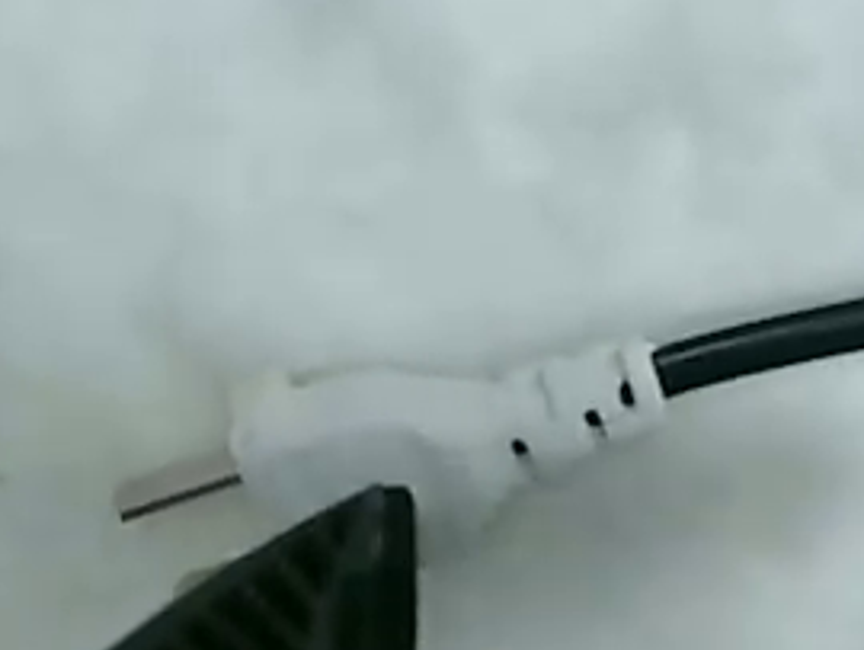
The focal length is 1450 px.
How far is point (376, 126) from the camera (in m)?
0.134
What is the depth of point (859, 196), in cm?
13.4
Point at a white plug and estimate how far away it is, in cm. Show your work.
Pixel: (462, 446)
Edge pixels: (240, 479), (619, 440)
Apparent size = √((619 - 240)² + (479 - 440)²) = 381 px
True size ≈ 4.0 cm
Distance from the camera = focal length · true size / apparent size = 1450 · 4.0 / 381 = 15.2 cm
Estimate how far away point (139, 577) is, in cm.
16.1
